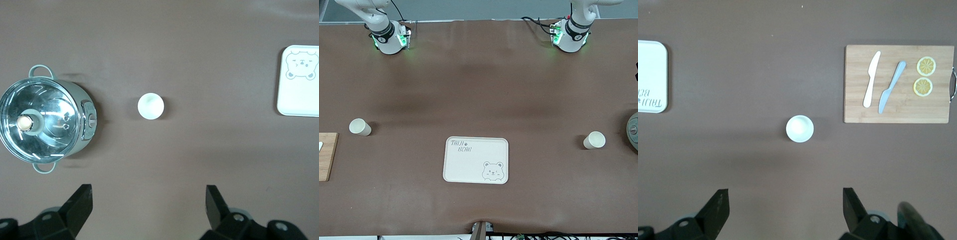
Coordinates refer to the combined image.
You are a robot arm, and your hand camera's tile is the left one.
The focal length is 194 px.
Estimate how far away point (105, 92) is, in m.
0.651
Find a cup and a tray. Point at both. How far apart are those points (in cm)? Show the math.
Cup: pixel (150, 106), depth ~ 58.1 cm
Tray: pixel (299, 82), depth ~ 61.2 cm
Gap in the image plane ~ 48.1 cm
Depth gap = 61.2 - 58.1 = 3.1 cm
Straight-line distance = sqrt(gap in the image plane**2 + depth gap**2) = sqrt(48.1**2 + 3.1**2) = 48.2 cm
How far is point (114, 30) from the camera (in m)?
0.631
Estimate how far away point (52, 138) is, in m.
0.573
